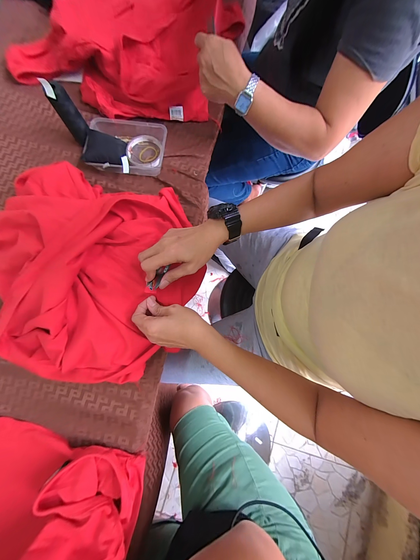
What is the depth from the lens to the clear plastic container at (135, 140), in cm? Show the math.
Edge pixels: (89, 127), (166, 127)
Actual span across the view: about 17.7 cm
Span in pixels = 166 - 89 = 77 px
Focal length: about 190 px
Depth = focal length * actual span / span in pixels = 190 * 17.7 / 77 = 43.7 cm
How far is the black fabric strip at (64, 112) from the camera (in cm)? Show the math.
Edge pixels: (39, 78), (84, 145)
Actual span across the view: about 17.0 cm
Span in pixels = sqrt((84 - 39)^2 + (145 - 78)^2) = 81 px
Depth = focal length * actual span / span in pixels = 190 * 17.0 / 81 = 39.9 cm
